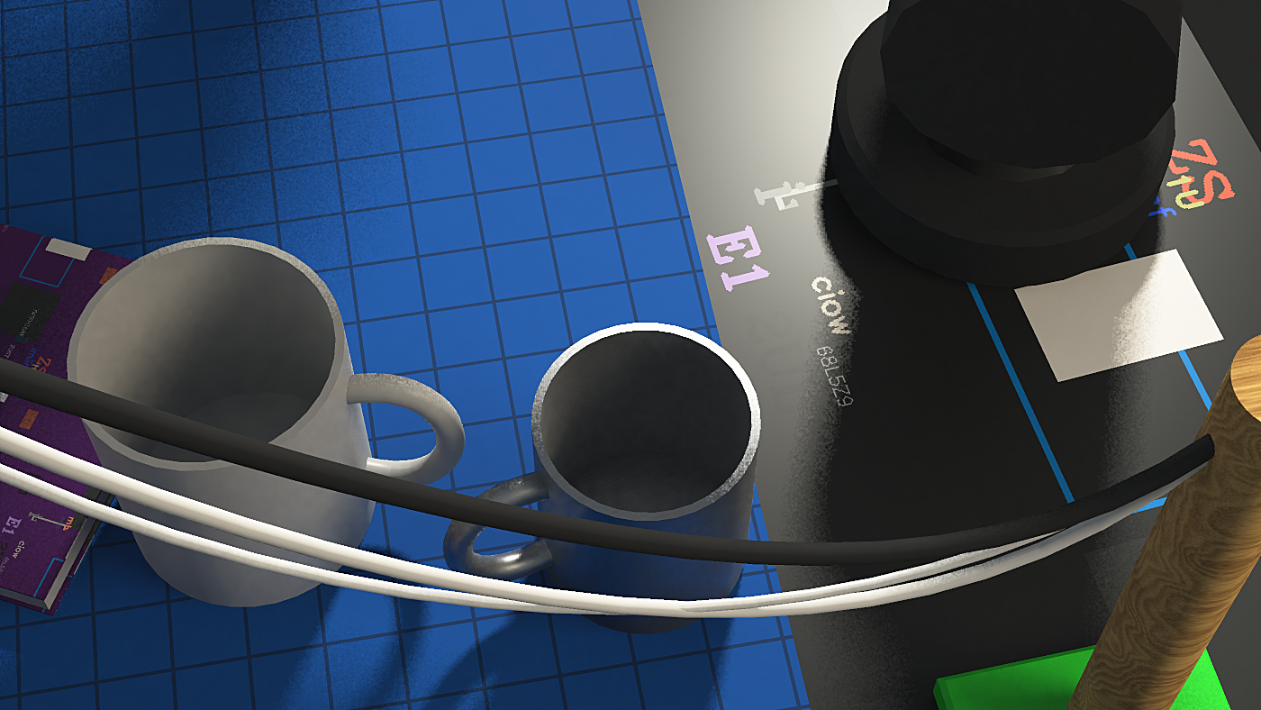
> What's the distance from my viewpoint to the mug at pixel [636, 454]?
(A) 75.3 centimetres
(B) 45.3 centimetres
A
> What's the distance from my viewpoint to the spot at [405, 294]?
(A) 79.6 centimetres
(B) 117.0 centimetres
A
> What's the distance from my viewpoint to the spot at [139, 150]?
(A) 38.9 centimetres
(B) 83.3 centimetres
B
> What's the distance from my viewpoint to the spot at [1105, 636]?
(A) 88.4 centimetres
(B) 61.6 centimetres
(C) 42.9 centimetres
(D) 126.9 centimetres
B
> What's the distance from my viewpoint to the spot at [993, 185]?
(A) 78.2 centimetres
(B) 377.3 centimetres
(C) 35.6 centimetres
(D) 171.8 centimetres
A
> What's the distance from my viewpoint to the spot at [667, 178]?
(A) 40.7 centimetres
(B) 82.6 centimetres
B
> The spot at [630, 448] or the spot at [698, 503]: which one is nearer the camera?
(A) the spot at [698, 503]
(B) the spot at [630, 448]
A
